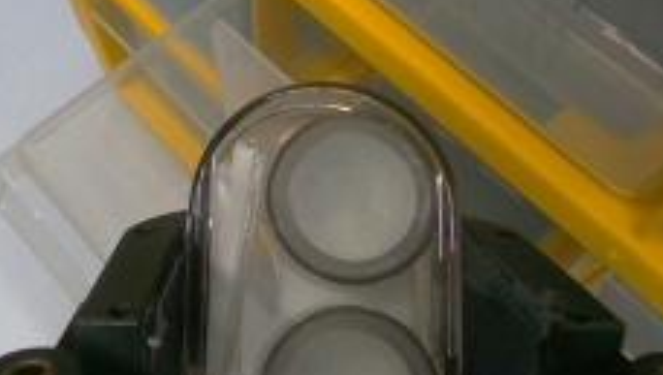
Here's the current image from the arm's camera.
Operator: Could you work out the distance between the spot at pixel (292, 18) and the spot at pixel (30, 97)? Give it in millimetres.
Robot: 265
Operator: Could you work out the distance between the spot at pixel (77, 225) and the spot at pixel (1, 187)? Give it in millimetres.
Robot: 24
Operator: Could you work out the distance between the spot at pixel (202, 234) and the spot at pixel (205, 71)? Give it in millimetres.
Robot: 114
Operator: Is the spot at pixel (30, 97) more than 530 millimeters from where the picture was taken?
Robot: no
